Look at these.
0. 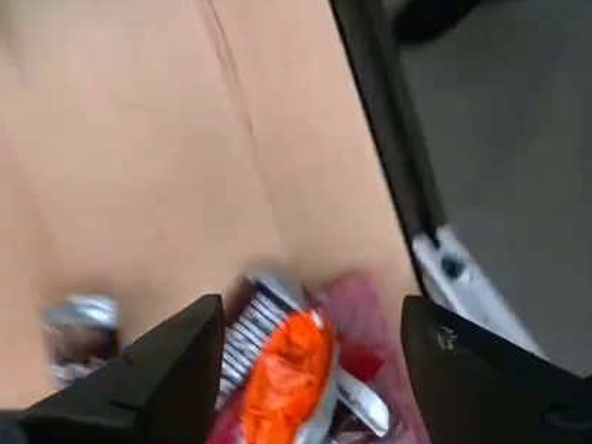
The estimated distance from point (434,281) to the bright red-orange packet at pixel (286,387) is 3.3 in.
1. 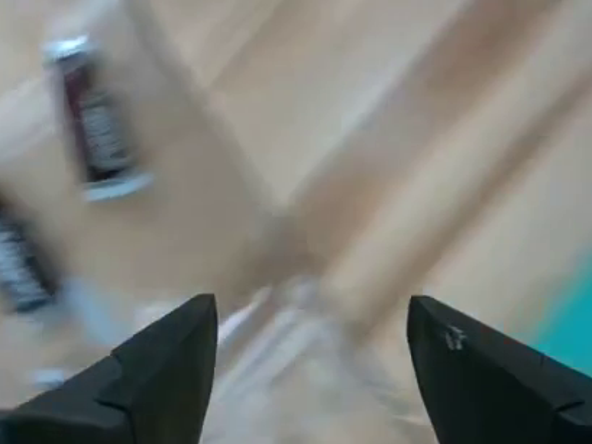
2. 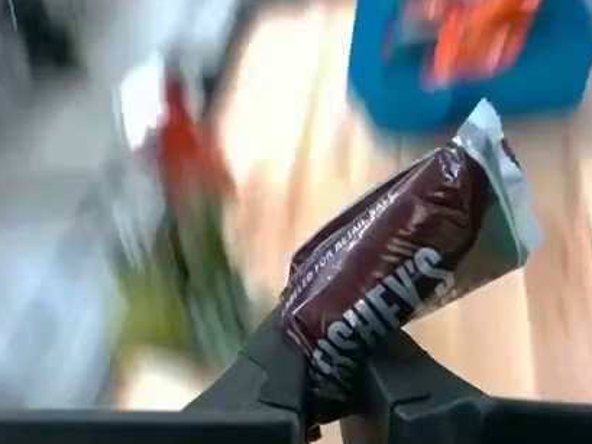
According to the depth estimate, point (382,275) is 3.1 in from the camera.
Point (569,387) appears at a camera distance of 10.8 in.
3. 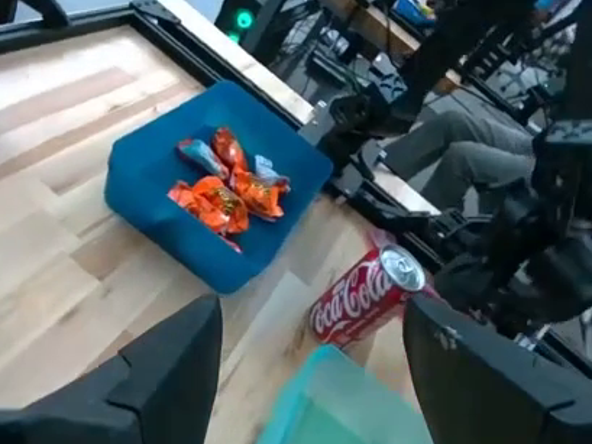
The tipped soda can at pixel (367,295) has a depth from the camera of 17.8 in.
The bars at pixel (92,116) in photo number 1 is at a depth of 8.7 in.
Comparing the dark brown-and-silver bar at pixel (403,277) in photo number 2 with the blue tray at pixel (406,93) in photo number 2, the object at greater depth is the blue tray.
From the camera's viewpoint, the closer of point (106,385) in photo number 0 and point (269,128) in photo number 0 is point (106,385) in photo number 0.
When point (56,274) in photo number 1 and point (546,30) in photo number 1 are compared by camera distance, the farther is point (546,30) in photo number 1.
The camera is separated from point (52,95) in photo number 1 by 9.0 in.
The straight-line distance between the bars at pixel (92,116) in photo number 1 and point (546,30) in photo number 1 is 9.7 in.
